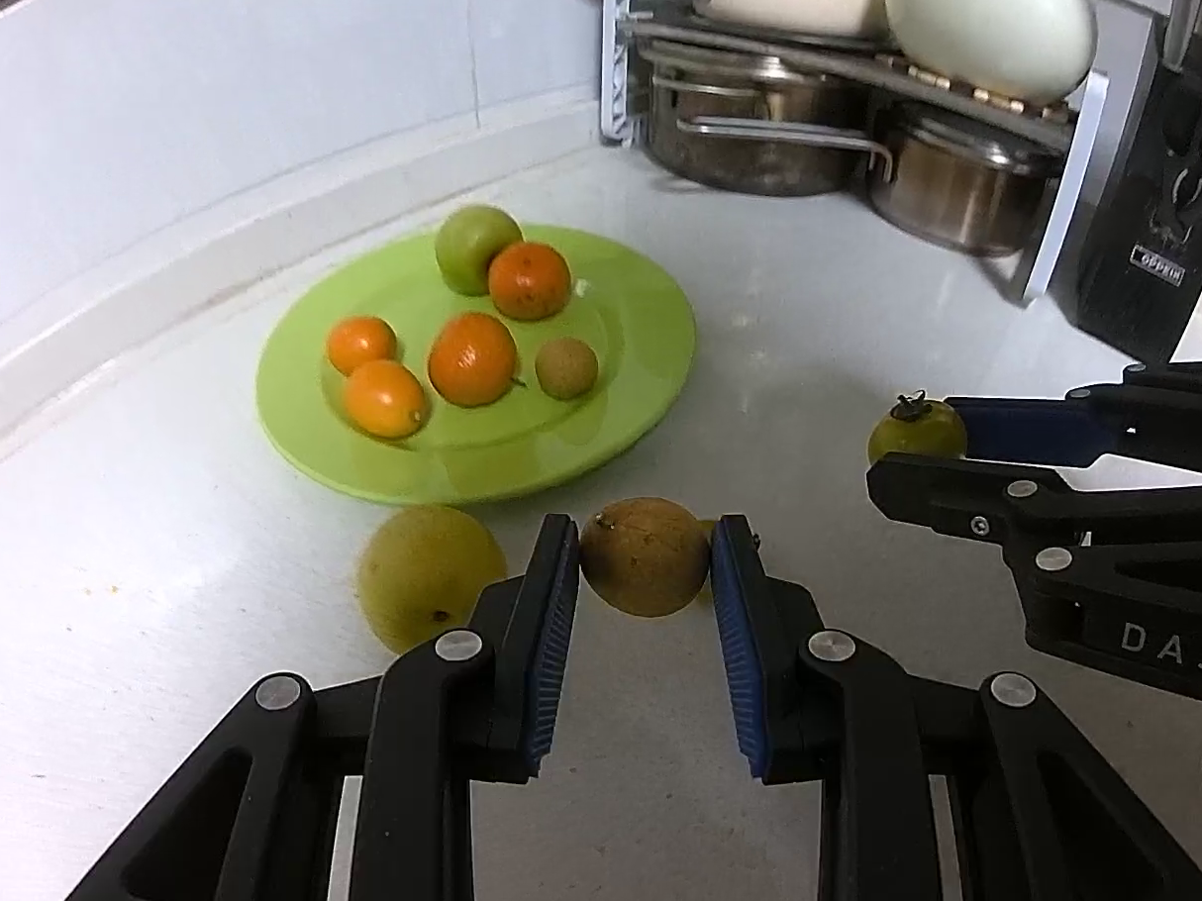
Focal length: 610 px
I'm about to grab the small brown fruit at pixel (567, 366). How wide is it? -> 2.9 centimetres
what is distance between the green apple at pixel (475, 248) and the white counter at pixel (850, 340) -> 21.2 centimetres
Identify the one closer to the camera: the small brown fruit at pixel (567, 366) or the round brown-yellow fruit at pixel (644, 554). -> the round brown-yellow fruit
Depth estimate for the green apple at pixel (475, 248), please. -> 31.5 centimetres
